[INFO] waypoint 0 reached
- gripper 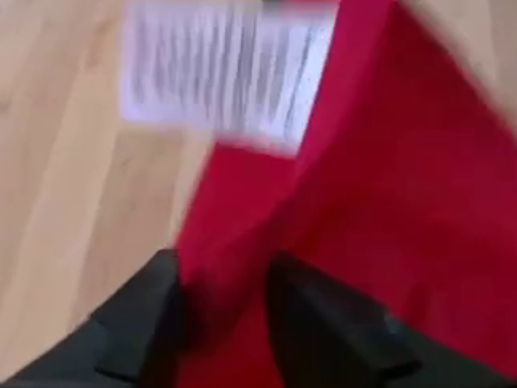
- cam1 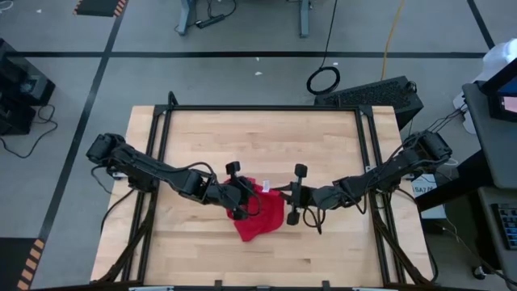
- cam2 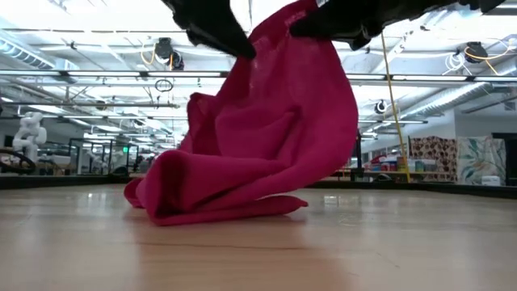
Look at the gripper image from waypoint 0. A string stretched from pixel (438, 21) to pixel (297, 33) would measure 30.9 centimeters.
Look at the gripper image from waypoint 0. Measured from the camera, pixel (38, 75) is 39.3 centimeters away.
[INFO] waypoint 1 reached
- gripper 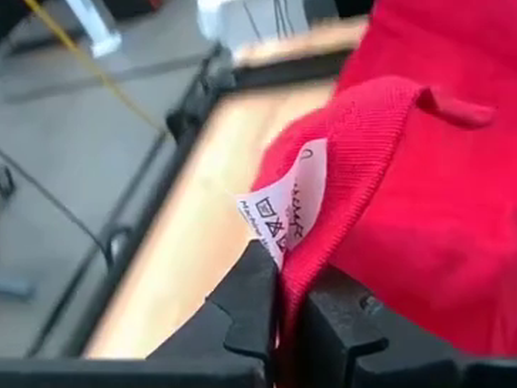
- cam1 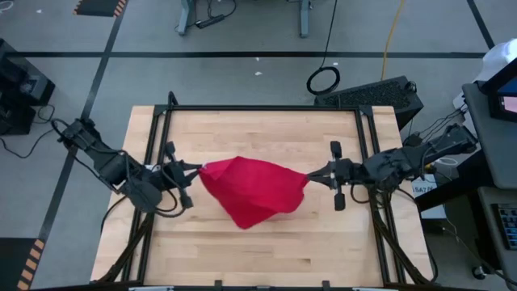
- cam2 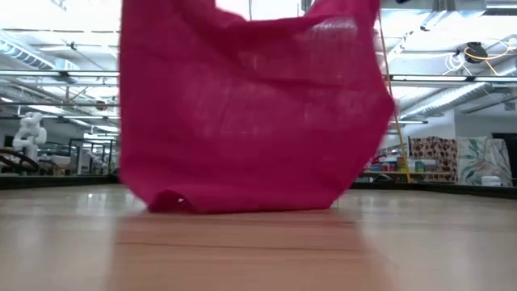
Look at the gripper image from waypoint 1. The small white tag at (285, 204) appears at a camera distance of 9.6 centimeters.
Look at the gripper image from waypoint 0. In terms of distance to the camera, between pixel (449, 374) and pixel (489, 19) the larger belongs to pixel (489, 19).
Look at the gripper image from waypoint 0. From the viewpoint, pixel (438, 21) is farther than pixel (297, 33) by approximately 27.4 centimeters.
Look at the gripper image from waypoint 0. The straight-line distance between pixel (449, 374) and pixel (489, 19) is 37.3 centimeters.
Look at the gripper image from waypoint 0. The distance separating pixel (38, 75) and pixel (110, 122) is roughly 8.6 centimeters.
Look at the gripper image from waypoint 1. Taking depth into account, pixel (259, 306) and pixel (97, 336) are 58.1 centimeters apart.
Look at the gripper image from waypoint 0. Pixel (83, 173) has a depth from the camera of 34.4 centimeters.
